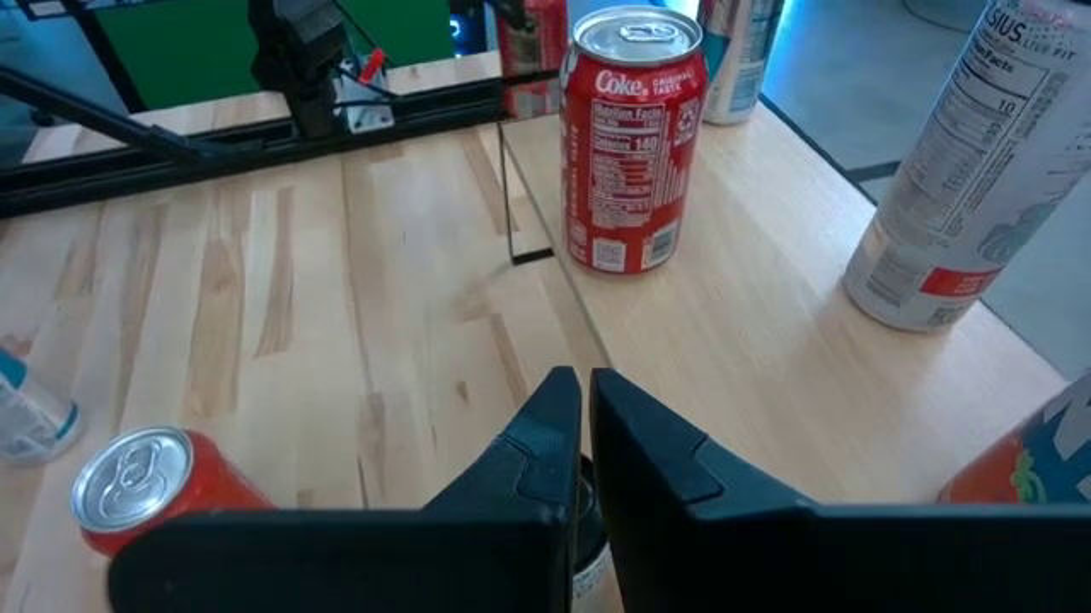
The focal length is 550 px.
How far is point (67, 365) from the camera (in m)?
0.47
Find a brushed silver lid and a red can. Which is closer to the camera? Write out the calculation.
Brushed silver lid: pixel (133, 475), depth ~ 27.0 cm
Red can: pixel (634, 74), depth ~ 22.0 cm
Compare the depths: 22.0 < 27.0
Answer: red can
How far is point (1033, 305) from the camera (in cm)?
150.8
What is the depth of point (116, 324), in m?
0.49
